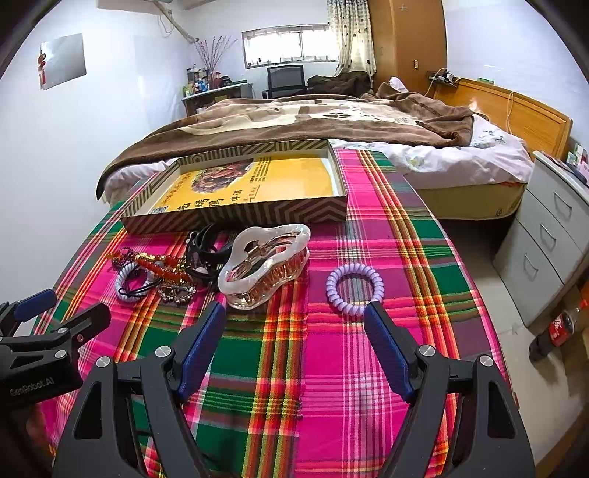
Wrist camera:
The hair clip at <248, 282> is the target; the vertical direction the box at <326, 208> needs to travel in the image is down.
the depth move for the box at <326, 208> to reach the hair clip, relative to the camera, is closer
